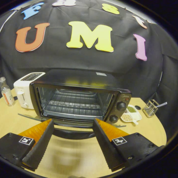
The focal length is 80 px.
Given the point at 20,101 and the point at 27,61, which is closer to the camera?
the point at 20,101

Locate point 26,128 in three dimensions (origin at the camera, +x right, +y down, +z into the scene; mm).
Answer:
(-244, 190, 206)

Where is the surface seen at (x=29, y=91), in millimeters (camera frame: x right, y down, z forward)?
(-250, 11, 266)

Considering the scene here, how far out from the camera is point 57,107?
0.32 metres

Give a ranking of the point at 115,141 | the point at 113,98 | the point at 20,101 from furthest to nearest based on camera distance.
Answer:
the point at 20,101
the point at 113,98
the point at 115,141

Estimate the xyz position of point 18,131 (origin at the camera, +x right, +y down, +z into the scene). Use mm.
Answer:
(-268, 199, 172)

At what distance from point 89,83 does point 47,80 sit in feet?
0.46

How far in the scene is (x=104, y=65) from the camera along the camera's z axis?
57.8 cm

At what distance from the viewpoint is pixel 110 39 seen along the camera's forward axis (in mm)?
497

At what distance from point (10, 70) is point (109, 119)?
82.6cm

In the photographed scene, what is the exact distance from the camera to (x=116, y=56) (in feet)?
1.83

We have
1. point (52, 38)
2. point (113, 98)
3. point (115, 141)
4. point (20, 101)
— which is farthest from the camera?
point (52, 38)

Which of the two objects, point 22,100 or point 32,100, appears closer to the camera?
point 32,100

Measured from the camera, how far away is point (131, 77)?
25.27 inches

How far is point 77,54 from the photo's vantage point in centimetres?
52.0

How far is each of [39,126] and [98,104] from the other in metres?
0.32

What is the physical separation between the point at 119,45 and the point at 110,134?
0.68m

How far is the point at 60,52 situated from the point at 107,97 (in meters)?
0.47

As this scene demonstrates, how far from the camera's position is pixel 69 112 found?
314 mm

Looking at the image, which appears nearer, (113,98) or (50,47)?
(113,98)

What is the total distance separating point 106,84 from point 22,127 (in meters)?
0.39

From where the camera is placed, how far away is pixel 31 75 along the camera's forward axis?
36.8cm

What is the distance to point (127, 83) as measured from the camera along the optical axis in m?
0.66
